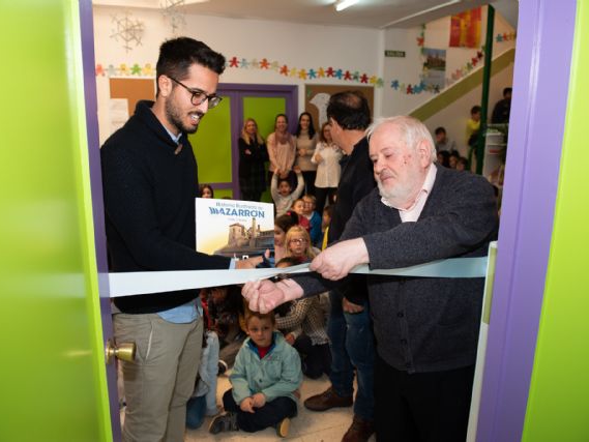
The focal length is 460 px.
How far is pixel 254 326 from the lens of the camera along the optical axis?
3059 millimetres

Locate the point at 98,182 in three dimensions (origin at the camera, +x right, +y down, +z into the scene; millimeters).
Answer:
(-473, -93, 1109)

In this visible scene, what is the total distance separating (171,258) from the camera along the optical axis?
169 centimetres

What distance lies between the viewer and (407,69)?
8.67 metres

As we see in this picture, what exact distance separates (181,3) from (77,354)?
262 inches

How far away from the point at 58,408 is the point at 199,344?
1184 millimetres

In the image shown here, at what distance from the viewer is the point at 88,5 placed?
3.42 ft

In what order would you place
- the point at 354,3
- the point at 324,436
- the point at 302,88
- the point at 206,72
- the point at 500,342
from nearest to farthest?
the point at 500,342 → the point at 206,72 → the point at 324,436 → the point at 354,3 → the point at 302,88

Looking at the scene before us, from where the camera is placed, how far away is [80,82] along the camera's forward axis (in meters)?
0.98

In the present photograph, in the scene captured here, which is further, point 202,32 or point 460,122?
point 460,122

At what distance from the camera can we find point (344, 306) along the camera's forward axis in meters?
2.81

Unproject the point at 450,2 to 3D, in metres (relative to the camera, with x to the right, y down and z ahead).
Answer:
(2.21, -3.09, 6.51)

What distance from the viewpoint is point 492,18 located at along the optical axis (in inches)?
253

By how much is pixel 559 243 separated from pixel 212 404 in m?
2.64

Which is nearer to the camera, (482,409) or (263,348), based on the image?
(482,409)

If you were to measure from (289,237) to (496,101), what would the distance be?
6.52 m

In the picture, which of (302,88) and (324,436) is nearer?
(324,436)

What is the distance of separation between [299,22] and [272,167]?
8.26 ft

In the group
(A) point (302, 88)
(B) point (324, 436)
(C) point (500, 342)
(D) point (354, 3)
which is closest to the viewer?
(C) point (500, 342)

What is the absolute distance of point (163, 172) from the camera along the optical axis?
1778 mm

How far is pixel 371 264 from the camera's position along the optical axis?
142cm

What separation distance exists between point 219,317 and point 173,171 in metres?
2.45

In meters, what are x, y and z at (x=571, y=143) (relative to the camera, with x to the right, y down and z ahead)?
(0.68, -0.19, 1.12)
